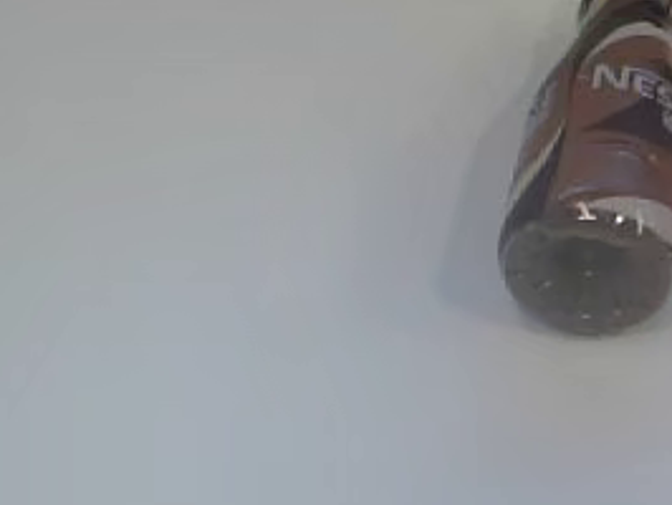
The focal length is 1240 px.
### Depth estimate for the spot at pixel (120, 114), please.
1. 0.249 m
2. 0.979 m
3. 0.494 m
3

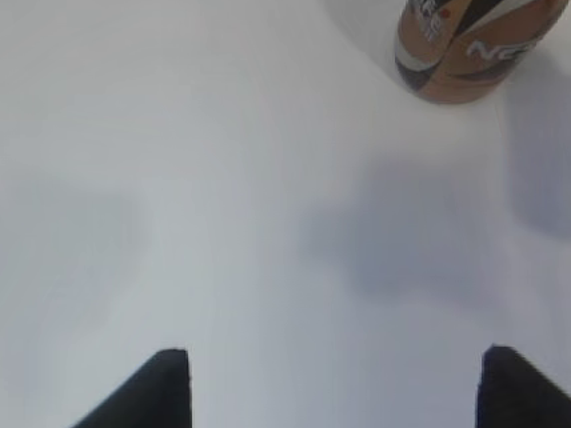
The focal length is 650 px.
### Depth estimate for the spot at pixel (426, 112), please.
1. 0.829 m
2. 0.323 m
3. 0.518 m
2

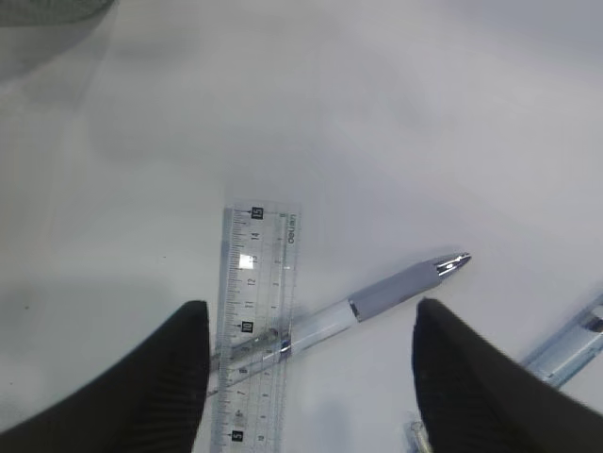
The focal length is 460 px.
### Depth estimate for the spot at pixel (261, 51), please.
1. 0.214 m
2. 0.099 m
1

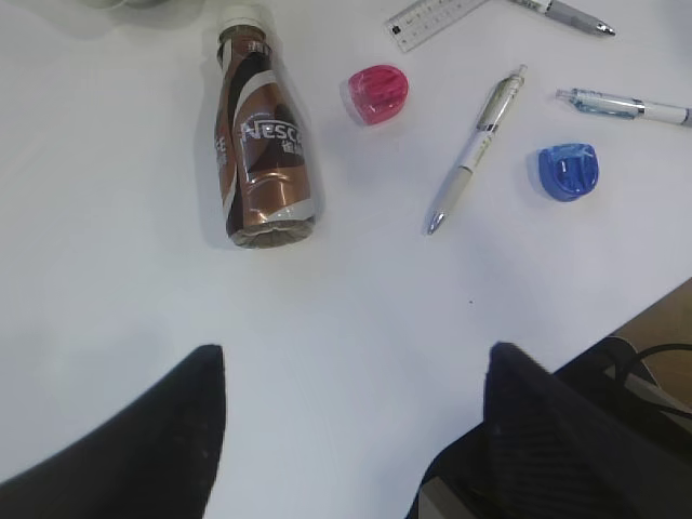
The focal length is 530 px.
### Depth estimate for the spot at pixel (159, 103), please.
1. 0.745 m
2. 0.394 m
2

